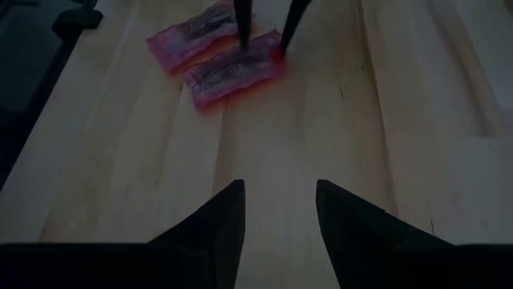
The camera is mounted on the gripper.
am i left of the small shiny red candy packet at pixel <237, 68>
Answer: No
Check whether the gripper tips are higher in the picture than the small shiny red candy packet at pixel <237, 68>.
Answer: No.
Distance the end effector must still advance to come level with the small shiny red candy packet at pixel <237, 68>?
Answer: The approach depth from the fingertips to the small shiny red candy packet at pixel <237, 68> is about 167 mm.
